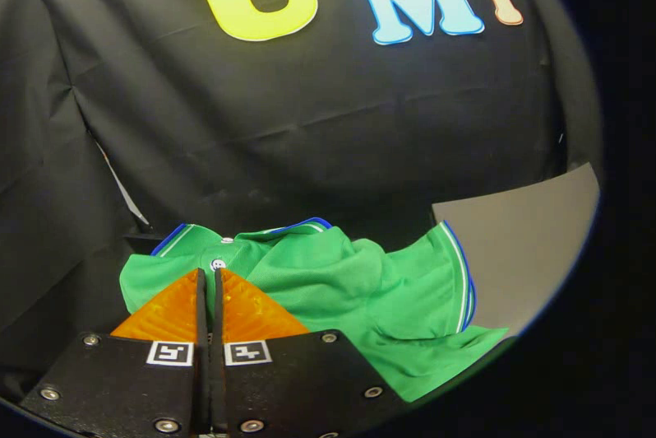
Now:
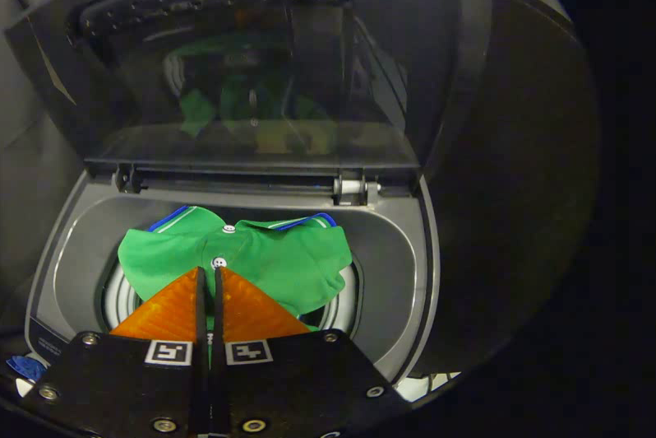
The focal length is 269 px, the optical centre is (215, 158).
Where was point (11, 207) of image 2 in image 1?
[95, 296]
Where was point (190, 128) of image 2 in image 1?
hidden
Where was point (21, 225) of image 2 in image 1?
[101, 309]
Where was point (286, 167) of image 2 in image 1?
hidden
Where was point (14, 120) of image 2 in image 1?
[99, 236]
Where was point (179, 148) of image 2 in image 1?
hidden
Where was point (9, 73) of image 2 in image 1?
[94, 201]
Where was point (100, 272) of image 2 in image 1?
hidden
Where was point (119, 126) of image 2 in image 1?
hidden
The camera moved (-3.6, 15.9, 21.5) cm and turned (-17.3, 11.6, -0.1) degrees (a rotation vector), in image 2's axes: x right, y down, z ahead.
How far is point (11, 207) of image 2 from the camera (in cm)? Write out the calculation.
Match in image 1: (95, 296)
Lens distortion: too large to triangulate
Depth by eye ≈ 51.9 cm
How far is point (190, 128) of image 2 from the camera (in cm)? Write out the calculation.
Match in image 1: hidden, so can't triangulate
Depth by eye ≈ 25.8 cm
